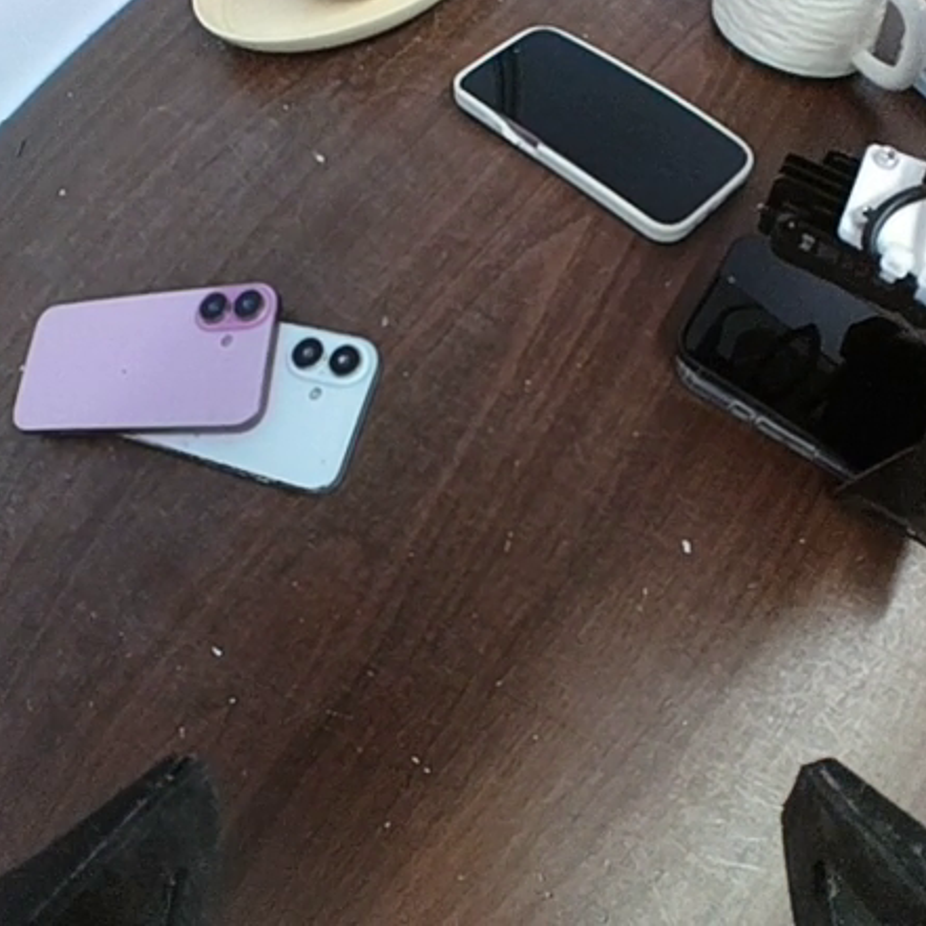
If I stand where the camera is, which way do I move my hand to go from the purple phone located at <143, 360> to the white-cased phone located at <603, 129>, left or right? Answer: Right.
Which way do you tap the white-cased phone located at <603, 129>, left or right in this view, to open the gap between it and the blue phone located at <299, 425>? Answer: Right.
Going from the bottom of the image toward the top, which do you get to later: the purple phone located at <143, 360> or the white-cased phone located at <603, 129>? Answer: The white-cased phone.
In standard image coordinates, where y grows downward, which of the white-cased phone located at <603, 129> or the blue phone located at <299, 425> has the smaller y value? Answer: The white-cased phone.
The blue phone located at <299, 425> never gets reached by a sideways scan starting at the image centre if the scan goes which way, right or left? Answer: Right.
